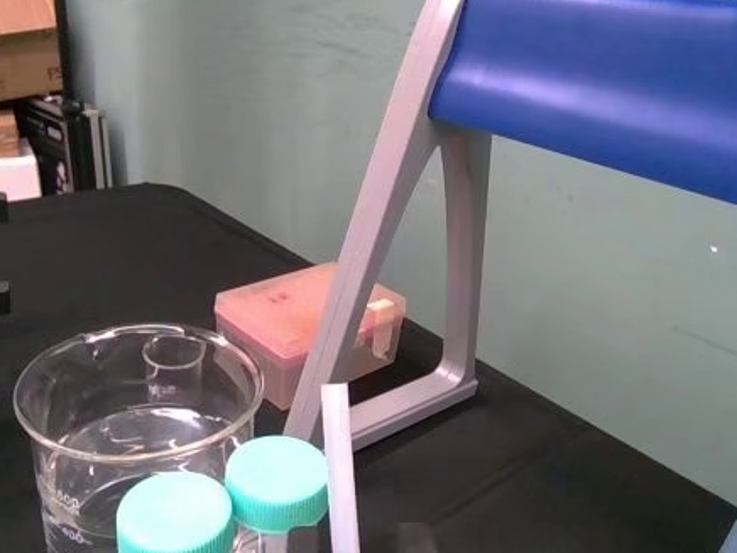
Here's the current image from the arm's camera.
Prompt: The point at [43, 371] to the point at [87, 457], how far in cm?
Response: 6.6

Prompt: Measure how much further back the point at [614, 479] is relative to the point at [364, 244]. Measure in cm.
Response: 6.4

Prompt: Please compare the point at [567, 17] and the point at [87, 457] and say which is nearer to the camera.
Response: point at [87, 457]

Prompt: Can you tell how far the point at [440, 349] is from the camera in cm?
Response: 54.0

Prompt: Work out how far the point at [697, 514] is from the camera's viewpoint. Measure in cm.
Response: 39.4

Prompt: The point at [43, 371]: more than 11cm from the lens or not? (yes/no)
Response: Yes

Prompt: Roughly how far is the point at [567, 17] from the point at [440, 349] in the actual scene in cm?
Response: 30.0

